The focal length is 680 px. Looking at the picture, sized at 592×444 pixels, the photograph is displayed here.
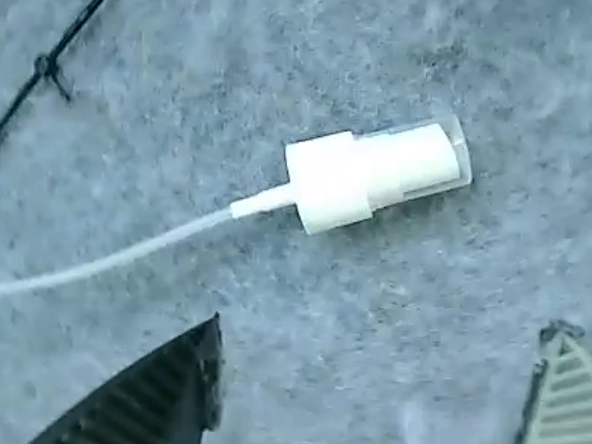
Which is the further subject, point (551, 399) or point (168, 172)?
point (168, 172)

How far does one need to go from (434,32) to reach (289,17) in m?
0.035

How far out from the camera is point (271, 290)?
19.3 centimetres

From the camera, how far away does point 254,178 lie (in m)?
0.182

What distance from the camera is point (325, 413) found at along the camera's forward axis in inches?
8.06

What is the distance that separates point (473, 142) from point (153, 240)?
0.090m

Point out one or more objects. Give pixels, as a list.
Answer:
- black zip tie (44, 68)

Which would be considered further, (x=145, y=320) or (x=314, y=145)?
(x=145, y=320)

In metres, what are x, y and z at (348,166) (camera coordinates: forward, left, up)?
(0.164, -0.012, 0.013)

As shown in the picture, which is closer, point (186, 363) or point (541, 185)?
point (186, 363)

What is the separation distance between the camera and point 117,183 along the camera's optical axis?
0.616ft

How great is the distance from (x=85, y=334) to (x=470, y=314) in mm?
114

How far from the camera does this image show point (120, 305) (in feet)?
0.660

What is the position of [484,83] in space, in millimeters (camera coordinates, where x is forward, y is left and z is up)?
(167, -45, 33)

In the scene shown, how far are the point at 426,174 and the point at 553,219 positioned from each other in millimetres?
37

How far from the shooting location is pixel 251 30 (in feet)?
0.556

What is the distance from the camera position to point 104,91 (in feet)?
0.588

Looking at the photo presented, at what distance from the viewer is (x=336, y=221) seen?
0.547 feet
